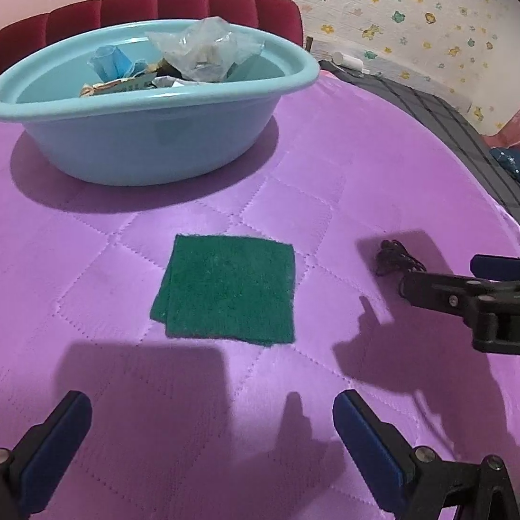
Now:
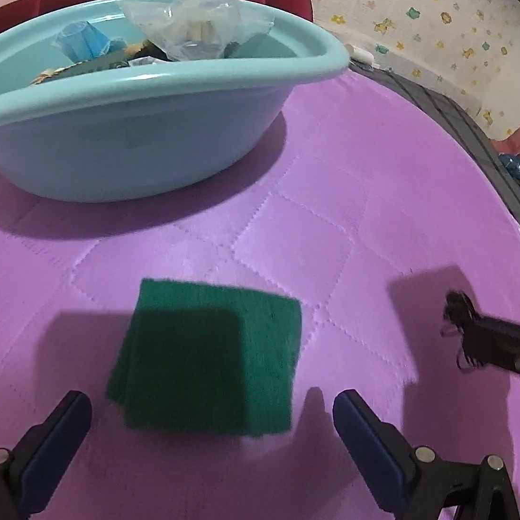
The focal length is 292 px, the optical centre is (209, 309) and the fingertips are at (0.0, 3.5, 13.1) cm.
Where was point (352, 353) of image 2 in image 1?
[339, 288]
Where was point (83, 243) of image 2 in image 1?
[125, 215]
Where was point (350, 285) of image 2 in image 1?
[333, 241]
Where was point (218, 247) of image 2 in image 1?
[230, 216]
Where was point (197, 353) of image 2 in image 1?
[219, 281]
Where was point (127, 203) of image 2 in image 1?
[157, 187]
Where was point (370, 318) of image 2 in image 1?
[352, 265]
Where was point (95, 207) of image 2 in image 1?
[132, 190]
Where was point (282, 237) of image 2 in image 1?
[278, 208]
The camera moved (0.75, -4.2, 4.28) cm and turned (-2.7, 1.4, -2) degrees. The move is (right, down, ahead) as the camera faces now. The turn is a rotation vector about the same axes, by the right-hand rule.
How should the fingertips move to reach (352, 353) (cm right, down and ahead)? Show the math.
Match in image 1: (339, 288)
Lens distortion: too large to triangulate
Depth ≈ 13.6 cm
Right of the camera ≈ 7.3 cm
Down from the camera ≈ 2.2 cm
Offset = (right, down, depth) − fingertips = (7.3, 2.2, 13.6) − (0.0, 3.5, 13.1) = (7.3, -1.3, 0.5) cm
Would the fingertips close on that exact spot? no
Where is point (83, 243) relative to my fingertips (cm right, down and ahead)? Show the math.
Match in image 1: (125, 215)
Lens distortion: too large to triangulate
Depth ≈ 14.6 cm
Right of the camera ≈ -6.9 cm
Down from the camera ≈ -3.6 cm
Offset = (right, down, depth) − fingertips = (-6.9, -3.6, 14.6) − (0.0, 3.5, 13.1) = (-6.9, -7.1, 1.5) cm
Would the fingertips close on that exact spot? no
